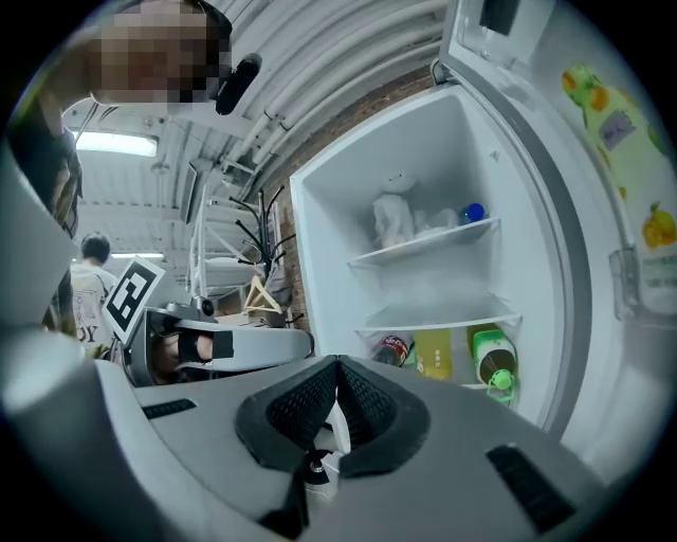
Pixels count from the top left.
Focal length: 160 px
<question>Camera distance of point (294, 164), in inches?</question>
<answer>51.4in.</answer>
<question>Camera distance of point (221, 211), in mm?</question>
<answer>1015mm.</answer>
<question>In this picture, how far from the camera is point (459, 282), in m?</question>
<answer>0.521m.</answer>
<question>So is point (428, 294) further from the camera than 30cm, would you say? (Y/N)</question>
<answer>Y.</answer>
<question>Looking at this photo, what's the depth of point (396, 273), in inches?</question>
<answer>26.6in.</answer>
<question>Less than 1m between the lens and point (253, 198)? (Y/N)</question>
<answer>N.</answer>
